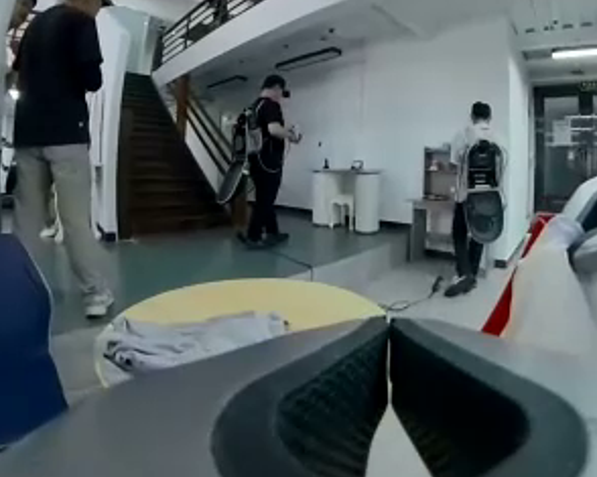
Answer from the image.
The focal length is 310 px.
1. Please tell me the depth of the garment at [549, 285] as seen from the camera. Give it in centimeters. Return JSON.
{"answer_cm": 17}
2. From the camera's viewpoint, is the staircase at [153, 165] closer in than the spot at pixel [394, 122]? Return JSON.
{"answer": false}
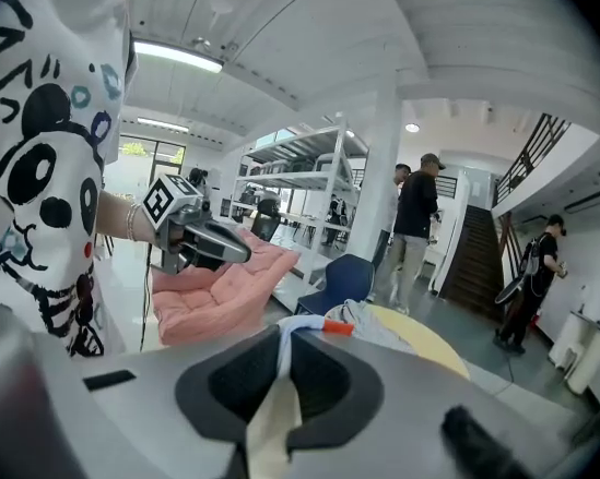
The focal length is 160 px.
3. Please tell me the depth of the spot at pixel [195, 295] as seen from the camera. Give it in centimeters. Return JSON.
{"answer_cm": 91}
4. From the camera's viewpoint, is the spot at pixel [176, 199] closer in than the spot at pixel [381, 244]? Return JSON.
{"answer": true}
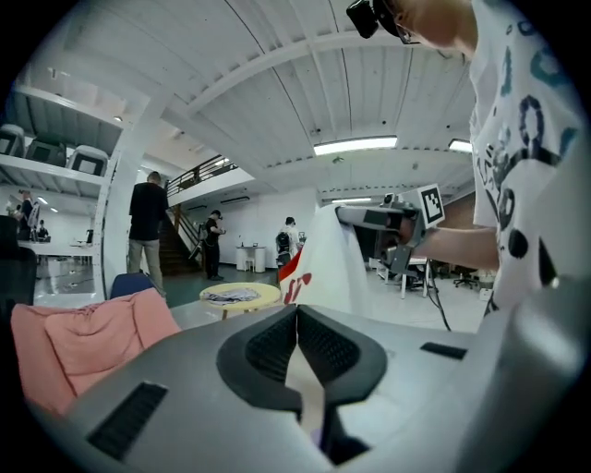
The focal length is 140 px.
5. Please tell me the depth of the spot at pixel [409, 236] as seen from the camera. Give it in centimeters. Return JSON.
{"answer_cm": 19}
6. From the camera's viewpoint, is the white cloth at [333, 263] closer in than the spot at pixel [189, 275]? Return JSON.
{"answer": true}
